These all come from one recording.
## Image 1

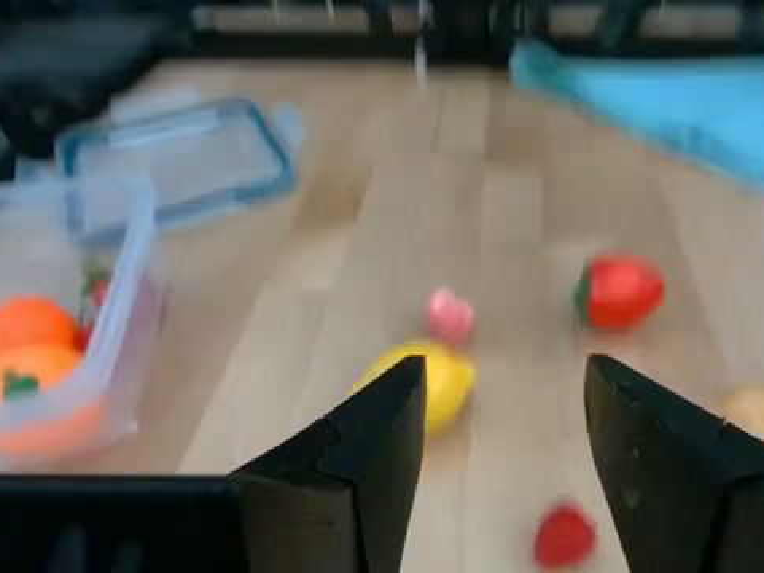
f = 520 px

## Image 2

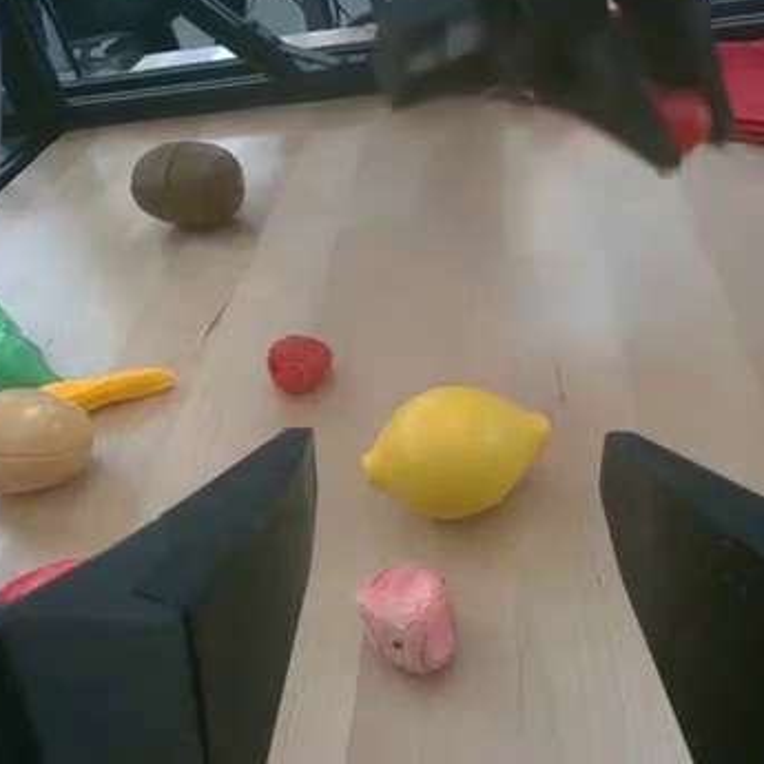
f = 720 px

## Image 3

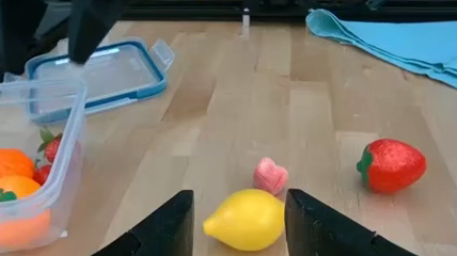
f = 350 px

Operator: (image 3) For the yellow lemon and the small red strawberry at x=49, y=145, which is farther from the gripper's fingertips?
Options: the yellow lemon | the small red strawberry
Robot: the small red strawberry
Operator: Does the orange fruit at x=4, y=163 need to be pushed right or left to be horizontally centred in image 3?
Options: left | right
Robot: right
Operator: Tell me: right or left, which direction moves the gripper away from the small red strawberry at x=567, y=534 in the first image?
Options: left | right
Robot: left
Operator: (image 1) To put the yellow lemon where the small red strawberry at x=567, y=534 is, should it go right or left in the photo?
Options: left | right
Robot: right
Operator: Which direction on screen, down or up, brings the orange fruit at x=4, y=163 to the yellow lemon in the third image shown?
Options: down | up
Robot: down
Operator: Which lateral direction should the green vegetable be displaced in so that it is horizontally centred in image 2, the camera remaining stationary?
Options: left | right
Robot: right
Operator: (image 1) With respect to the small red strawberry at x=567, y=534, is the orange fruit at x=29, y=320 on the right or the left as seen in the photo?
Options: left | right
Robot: left
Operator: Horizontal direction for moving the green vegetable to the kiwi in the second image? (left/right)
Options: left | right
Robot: right
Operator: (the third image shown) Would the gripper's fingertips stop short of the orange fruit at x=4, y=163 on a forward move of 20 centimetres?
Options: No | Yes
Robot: No
